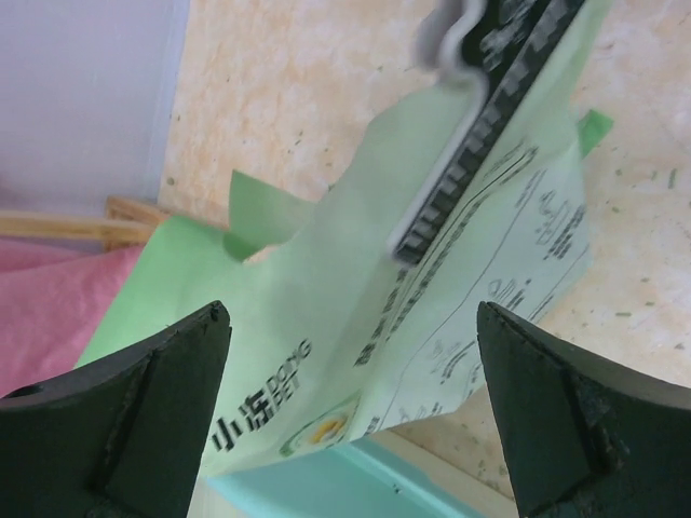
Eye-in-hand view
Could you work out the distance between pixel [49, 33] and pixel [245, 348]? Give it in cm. 54.3 cm
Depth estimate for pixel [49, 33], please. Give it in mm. 488 mm
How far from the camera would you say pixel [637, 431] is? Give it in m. 0.065 m
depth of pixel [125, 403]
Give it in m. 0.083 m
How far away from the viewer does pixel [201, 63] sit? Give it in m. 0.554 m
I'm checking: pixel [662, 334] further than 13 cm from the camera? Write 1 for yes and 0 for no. 1
